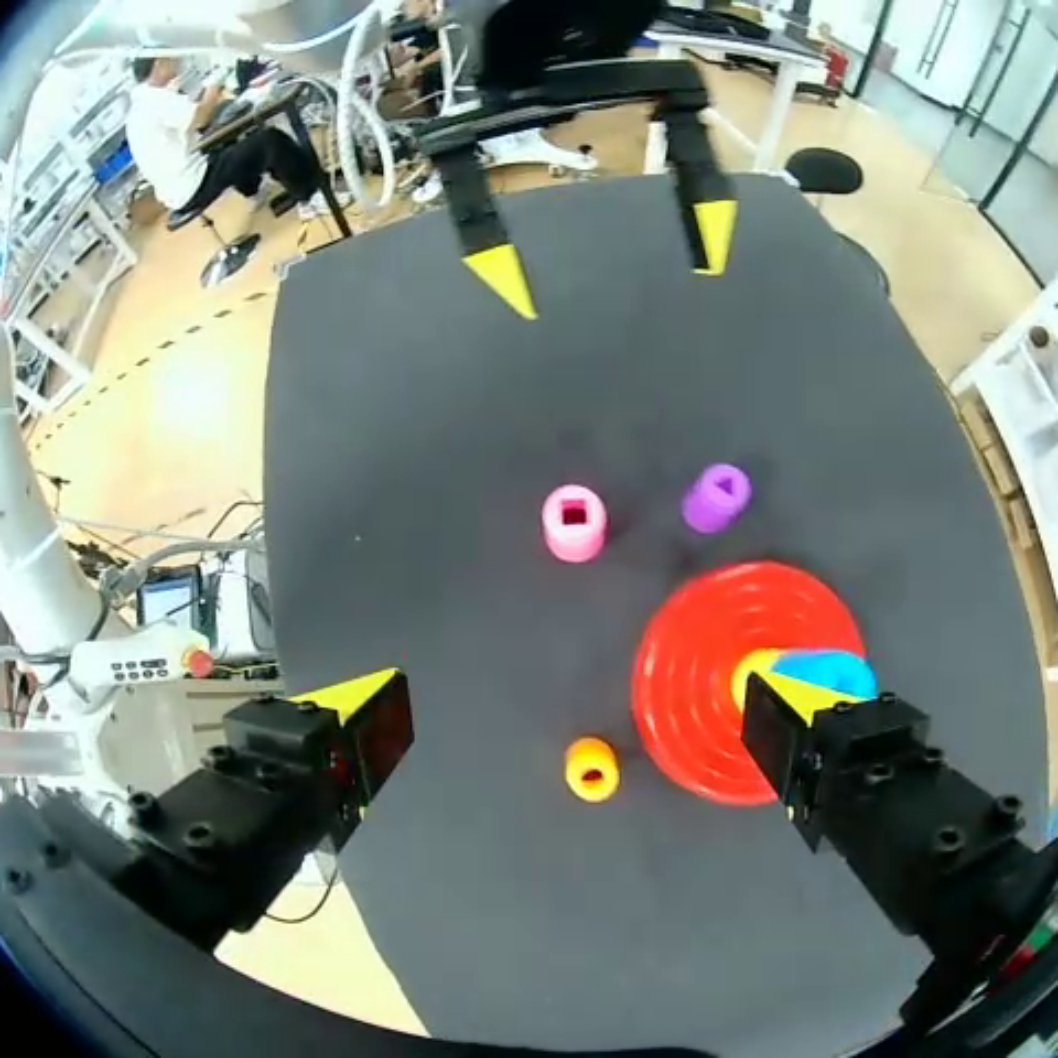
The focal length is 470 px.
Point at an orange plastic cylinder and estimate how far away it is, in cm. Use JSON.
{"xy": [591, 770], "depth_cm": 24.8}
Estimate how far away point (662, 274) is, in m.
0.412
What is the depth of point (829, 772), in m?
0.063
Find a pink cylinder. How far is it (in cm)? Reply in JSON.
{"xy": [571, 512], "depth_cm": 29.3}
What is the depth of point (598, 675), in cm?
30.2
